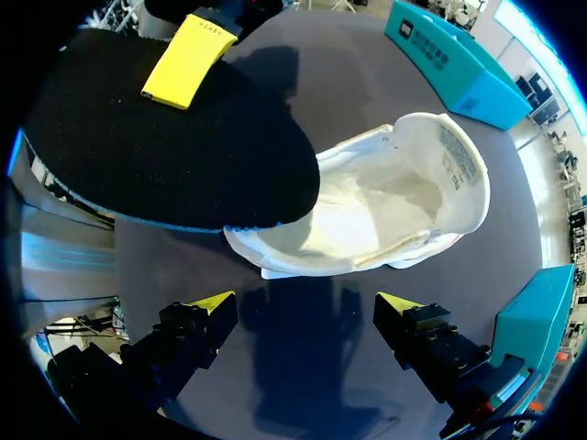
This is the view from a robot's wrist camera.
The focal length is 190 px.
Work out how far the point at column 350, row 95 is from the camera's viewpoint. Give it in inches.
10

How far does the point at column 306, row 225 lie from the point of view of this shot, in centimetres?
18

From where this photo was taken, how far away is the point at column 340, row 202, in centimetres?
19

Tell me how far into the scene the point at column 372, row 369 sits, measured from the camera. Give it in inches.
7

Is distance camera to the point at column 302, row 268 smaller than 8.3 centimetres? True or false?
false

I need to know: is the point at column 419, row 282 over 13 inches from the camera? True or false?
false

